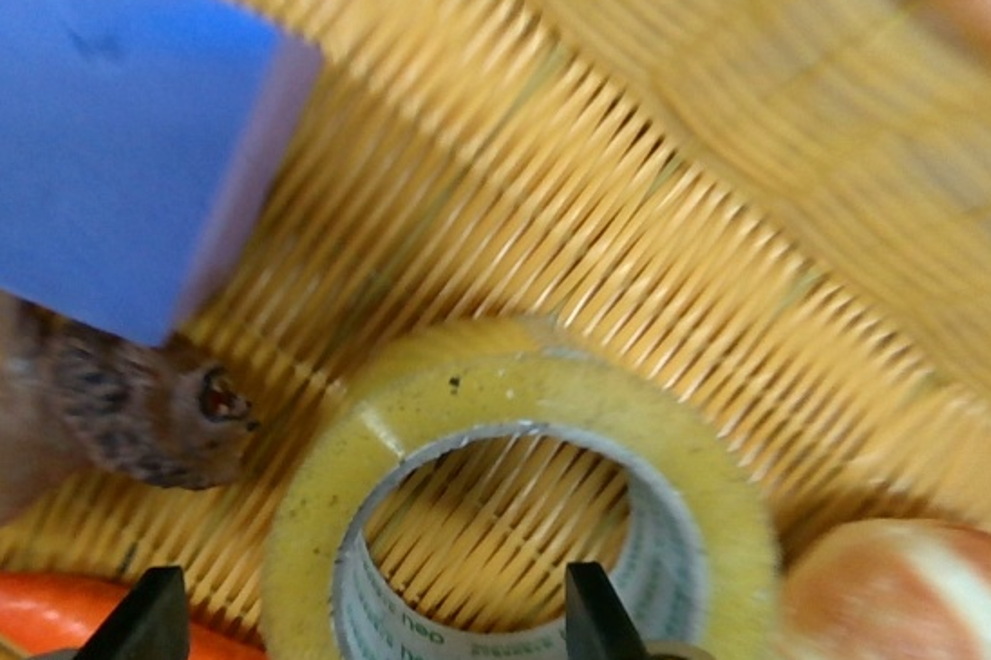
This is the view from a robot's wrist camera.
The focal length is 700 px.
Sideways move to line up with the tape located at 384,429, please.
0.1 in to the right.
What move in the plane normal to the approach direction makes the tool tip face the croissant located at 899,612 head-on?
4.8 in to the right; 0.2 in down.
Find the depth of the tape located at 384,429.
5.6 in.
